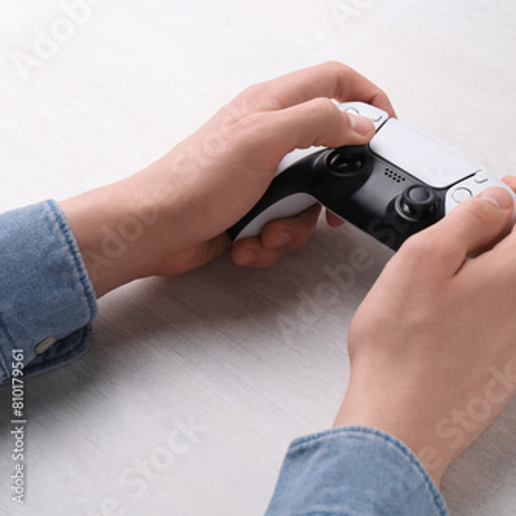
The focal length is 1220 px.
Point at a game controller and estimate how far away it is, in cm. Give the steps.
Pixel: (373, 183)
Endpoints: (227, 232), (499, 179)
Apparent size = sqrt((499 - 227)^2 + (232 - 179)^2) = 277 px
True size ≈ 14.7 cm
Depth = focal length * true size / apparent size = 1220 * 14.7 / 277 = 64.7 cm
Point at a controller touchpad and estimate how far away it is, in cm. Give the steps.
Pixel: (420, 155)
Endpoints: (376, 133), (467, 176)
Apparent size = sqrt((467 - 376)^2 + (176 - 133)^2) = 101 px
True size ≈ 5.4 cm
Depth = focal length * true size / apparent size = 1220 * 5.4 / 101 = 65.2 cm
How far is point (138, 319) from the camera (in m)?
0.66
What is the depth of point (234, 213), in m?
0.65
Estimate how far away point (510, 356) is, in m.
0.61
